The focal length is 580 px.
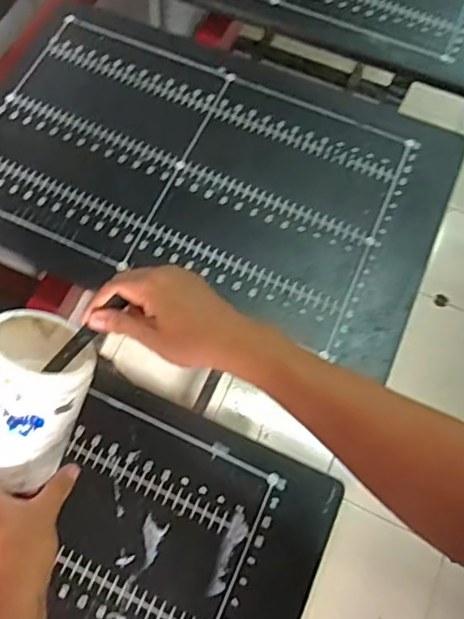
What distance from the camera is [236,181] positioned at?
746 mm

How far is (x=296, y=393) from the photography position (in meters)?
0.437

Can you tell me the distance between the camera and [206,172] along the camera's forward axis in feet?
2.452

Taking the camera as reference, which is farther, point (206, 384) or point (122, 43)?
point (122, 43)

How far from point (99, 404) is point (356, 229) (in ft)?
1.232

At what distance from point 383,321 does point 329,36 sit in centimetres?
46.7

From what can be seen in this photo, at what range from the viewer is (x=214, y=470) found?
0.594 meters

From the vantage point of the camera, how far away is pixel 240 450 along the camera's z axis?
0.604m

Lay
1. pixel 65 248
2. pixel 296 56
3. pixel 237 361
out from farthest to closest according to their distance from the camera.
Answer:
pixel 296 56, pixel 65 248, pixel 237 361

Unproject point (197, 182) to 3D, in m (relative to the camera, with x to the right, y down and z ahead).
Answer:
(-0.046, -0.159, 0.737)

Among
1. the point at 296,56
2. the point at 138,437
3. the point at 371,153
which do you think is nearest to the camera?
the point at 138,437

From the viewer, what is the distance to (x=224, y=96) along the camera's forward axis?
0.800 meters

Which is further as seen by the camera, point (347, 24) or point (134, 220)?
point (347, 24)

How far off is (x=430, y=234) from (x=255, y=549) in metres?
0.424

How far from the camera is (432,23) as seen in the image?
904 mm

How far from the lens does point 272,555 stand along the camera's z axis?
0.572 meters

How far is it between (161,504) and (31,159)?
461 mm

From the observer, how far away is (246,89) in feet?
2.660

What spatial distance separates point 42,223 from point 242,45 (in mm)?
424

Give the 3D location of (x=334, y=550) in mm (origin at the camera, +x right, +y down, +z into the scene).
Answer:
(253, 613, 1505)

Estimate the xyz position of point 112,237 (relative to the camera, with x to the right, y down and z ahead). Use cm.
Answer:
(-14.6, -8.7, 68.9)

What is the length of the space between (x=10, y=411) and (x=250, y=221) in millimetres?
392

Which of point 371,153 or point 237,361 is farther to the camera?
point 371,153
